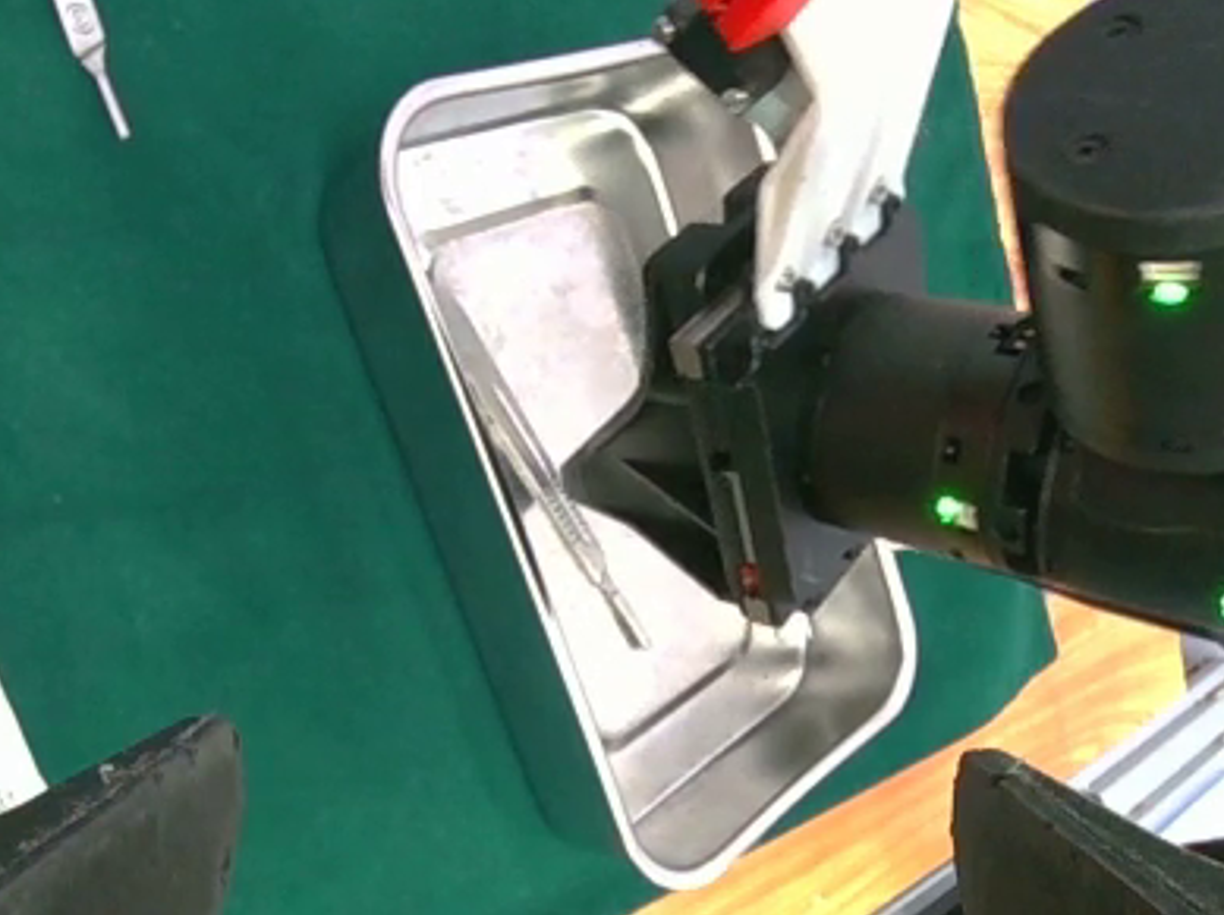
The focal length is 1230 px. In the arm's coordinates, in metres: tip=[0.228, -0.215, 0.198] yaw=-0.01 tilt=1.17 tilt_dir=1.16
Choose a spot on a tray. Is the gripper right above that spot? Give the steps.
Tray: pixel (536, 177)
Going straight down, the gripper lands at: (59, 759)
Gap right in the picture ≈ 0.132 m
Gap up in the picture ≈ 0.189 m
Picture right, in the arm's axes = (cos(yaw), sin(yaw)) = (cos(-0.01), sin(-0.01)) = (1.000, -0.010)
Picture up, in the arm's axes = (-sin(yaw), cos(yaw)) = (0.010, 1.000)
Move = gap right × picture right + gap up × picture up = 0.132 × (1.000, -0.010) + 0.189 × (0.010, 1.000) = (0.134, 0.188) m
Goal = tip + move = (0.228, -0.215) + (0.134, 0.188) = (0.362, -0.027) m
Distance to move = √(0.134² + 0.188²) = 0.231 m
Lined up (within 0.02 m)? 0.231 ≥ 0.02, so no
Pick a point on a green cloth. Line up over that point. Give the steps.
Green cloth: pixel (33, 363)
Going straight down, the gripper lands at: (59, 759)
Gap right in the picture ≈ -0.015 m
Gap up in the picture ≈ 0.092 m
Picture right, in the arm's axes = (cos(yaw), sin(yaw)) = (cos(-0.01), sin(-0.01)) = (1.000, -0.010)
Picture up, in the arm's axes = (-sin(yaw), cos(yaw)) = (0.010, 1.000)
Move = gap right × picture right + gap up × picture up = -0.015 × (1.000, -0.010) + 0.092 × (0.010, 1.000) = (-0.014, 0.092) m
Goal = tip + move = (0.228, -0.215) + (-0.014, 0.092) = (0.214, -0.123) m
Distance to move = √((-0.014)² + 0.092²) = 0.093 m
Lined up already (within 0.02 m)? 0.093 ≥ 0.02, so no
